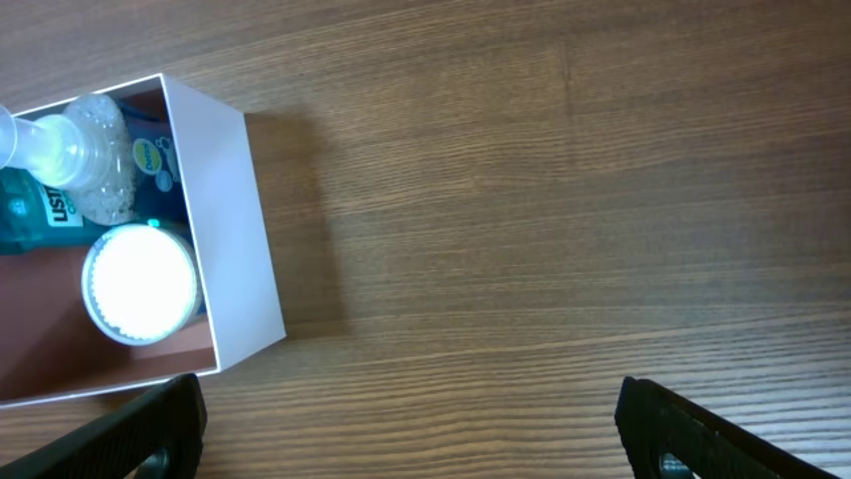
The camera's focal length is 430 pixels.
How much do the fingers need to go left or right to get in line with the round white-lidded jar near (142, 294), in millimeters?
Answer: 186 millimeters to the left
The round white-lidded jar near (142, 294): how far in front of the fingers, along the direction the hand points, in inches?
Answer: around 6.7 inches
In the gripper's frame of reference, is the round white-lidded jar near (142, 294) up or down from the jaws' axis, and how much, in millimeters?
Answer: 81 millimeters down
